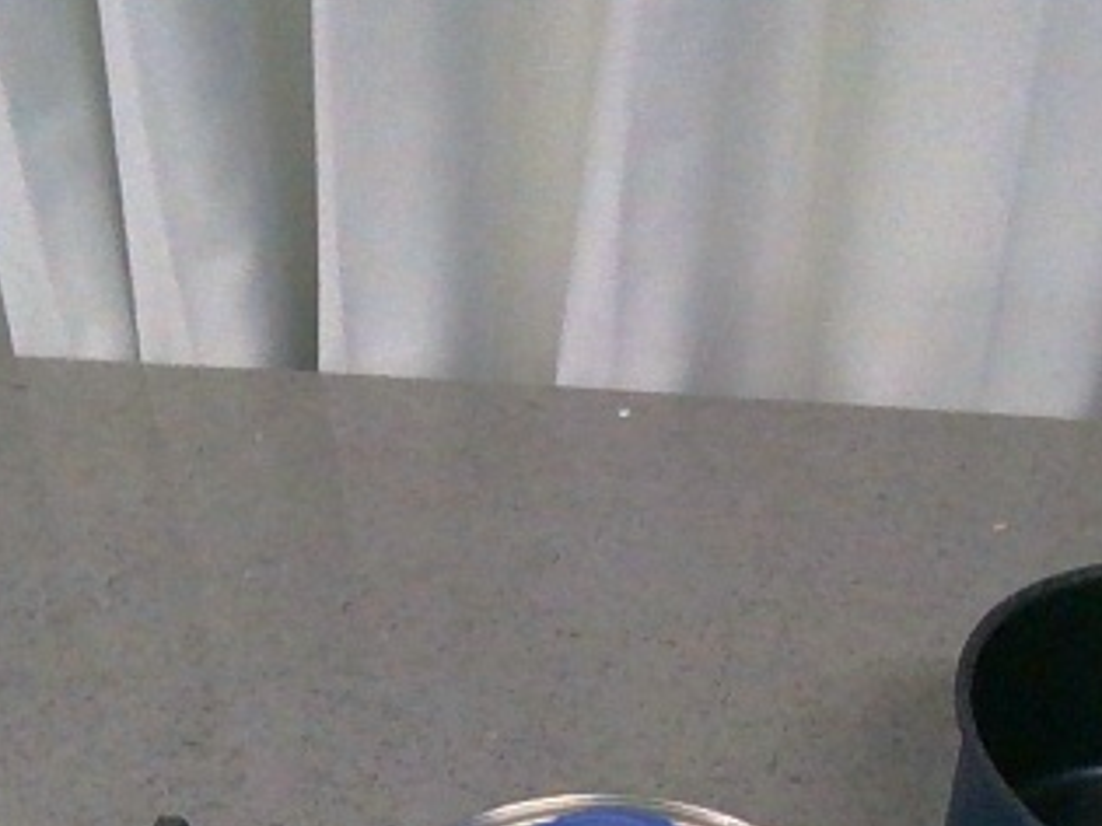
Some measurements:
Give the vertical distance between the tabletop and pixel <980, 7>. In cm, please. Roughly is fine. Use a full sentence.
Pixel <980, 7> is 20cm above the tabletop.
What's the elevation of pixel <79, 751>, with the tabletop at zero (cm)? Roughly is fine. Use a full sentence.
Pixel <79, 751> is 0cm above the tabletop.
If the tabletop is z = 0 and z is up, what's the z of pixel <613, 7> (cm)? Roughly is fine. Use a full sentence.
Pixel <613, 7> is 20cm above the tabletop.
